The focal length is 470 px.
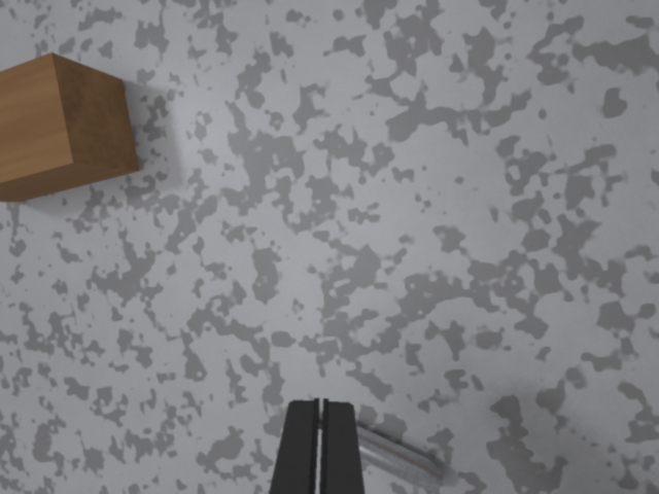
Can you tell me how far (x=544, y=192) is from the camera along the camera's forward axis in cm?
15.1

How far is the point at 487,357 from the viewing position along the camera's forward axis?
6.30 inches

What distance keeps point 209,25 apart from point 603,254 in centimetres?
16.2

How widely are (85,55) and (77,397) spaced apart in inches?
5.91

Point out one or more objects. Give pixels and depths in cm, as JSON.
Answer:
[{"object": "plug", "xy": [397, 460], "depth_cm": 16.2}, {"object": "block", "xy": [61, 128], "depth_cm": 16.1}]

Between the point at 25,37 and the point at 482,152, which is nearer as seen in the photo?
the point at 482,152

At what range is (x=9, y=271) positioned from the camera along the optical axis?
8.58 inches

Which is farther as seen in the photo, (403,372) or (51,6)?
(51,6)

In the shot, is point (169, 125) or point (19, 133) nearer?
point (19, 133)

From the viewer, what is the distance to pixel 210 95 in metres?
0.182

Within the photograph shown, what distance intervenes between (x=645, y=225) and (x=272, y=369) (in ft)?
0.449

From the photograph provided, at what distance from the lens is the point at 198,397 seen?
0.194 m

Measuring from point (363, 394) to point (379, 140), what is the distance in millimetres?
93

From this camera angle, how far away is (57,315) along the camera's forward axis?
0.212m

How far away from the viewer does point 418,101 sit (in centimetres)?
16.0

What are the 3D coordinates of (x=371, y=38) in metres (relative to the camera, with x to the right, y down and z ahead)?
(0.015, -0.073, 0.163)

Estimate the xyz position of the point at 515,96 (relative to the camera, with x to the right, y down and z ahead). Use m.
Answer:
(0.060, -0.049, 0.152)

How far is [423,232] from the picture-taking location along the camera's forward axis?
0.163 meters
